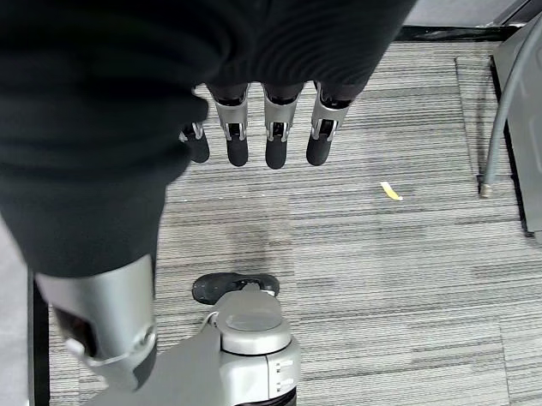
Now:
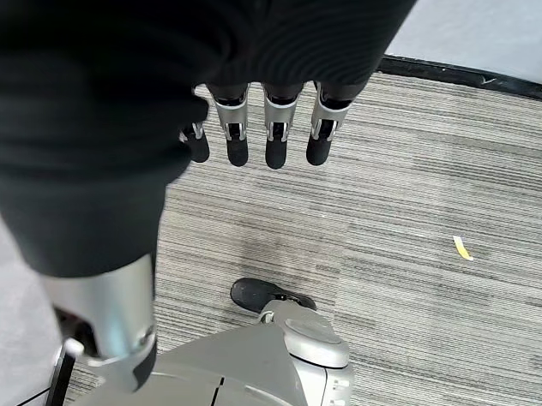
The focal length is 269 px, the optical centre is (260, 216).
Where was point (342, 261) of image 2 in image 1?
[291, 232]
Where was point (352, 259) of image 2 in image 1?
[299, 228]
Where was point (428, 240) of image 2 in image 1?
[360, 192]
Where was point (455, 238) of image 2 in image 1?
[383, 184]
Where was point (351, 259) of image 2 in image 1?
[298, 228]
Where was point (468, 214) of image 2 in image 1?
[389, 160]
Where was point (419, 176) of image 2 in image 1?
[340, 136]
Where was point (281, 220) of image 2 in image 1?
[225, 209]
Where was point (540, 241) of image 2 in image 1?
[454, 167]
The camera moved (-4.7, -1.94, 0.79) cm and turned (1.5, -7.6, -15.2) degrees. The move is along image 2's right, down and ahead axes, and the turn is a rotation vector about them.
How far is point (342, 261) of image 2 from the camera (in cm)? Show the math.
Match in image 1: (291, 232)
Lens distortion: small
Without the rotation = (291, 232) rotated by (-1.5, 7.6, 15.2) degrees = (321, 252)
Disparity in x = 321 - 342 = -21 px
Pixels from centre = 321 - 260 = 61 px
Depth = (focal length * move right - pixels from centre * move ahead) / disparity = (269 * (-4.7) - 61 * 0.79) / (-21) = (-1264.3 - 48.19) / (-21) = -1312.49 / (-21) = 62.5 cm
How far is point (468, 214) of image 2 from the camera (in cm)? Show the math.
Match in image 1: (389, 160)
Lens distortion: small
Without the rotation = (389, 160) rotated by (-1.5, 7.6, 15.2) degrees = (446, 206)
Disparity in x = 446 - 468 = -22 px
Pixels from centre = 446 - 260 = 186 px
Depth = (focal length * move right - pixels from centre * move ahead) / disparity = (269 * (-4.7) - 186 * 0.79) / (-22) = (-1264.3 - 146.94) / (-22) = -1411.24 / (-22) = 64.1 cm
